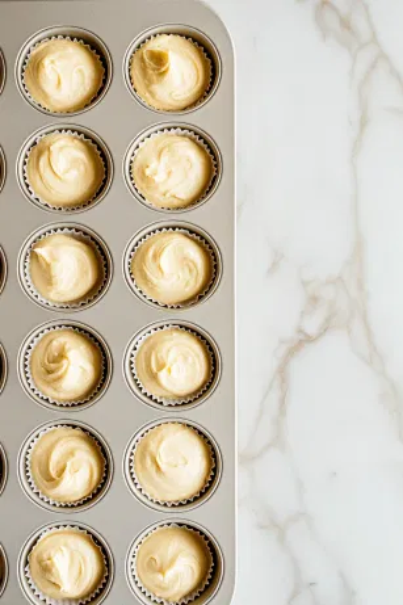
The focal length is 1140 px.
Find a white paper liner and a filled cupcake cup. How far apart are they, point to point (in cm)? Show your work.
White paper liner: pixel (196, 141), depth ≈ 83.5 cm
Filled cupcake cup: pixel (194, 238), depth ≈ 83.0 cm
Difference in the image plane ≈ 7.1 cm
Depth difference = 83.5 - 83.0 = 0.5 cm
Total distance = √(difference in the image plane² + depth difference²) = √(7.1² + 0.5²) = 7.1 cm
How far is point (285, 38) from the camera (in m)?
0.887
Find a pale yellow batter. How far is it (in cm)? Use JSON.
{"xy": [172, 171], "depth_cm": 83.0}
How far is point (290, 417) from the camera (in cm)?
87.5
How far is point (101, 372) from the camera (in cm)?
82.7
